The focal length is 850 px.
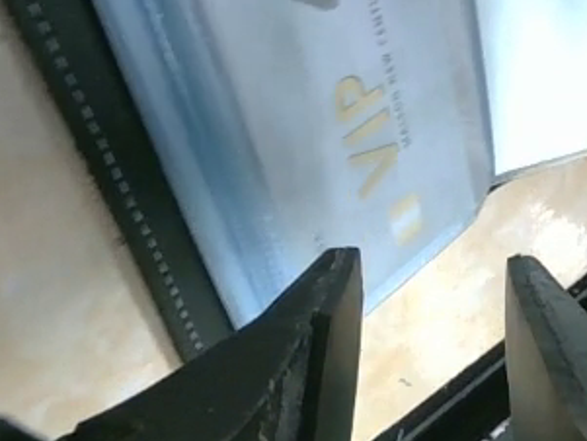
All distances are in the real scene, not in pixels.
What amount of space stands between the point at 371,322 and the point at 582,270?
0.308ft

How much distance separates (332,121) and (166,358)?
57 mm

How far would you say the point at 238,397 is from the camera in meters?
0.086

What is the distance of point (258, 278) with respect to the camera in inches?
6.44

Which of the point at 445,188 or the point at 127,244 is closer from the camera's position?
the point at 127,244

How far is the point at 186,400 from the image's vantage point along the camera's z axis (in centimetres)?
8.6

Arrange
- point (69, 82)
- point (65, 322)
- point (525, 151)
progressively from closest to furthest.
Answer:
1. point (69, 82)
2. point (65, 322)
3. point (525, 151)

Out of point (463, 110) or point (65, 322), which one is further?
point (463, 110)

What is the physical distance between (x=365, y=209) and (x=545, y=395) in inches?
3.34

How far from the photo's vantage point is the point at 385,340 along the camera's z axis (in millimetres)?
214

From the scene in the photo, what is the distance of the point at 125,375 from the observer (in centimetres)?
16.8

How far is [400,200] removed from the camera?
179mm

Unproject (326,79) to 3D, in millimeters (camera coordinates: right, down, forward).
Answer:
(6, -26, 154)

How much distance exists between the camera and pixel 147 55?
13.3 cm

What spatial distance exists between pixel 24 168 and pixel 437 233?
3.60 inches

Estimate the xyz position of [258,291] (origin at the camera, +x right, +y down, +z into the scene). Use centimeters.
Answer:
(-0.6, 1.3, 16.5)

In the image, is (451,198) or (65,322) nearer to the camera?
(65,322)

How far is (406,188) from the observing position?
0.179 metres

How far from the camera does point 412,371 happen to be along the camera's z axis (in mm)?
226

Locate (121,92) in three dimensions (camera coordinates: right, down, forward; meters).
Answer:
(-0.026, -0.020, 0.136)

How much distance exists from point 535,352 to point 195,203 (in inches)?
2.73

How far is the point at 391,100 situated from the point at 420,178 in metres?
0.022

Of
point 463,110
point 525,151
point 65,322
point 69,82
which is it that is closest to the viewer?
point 69,82
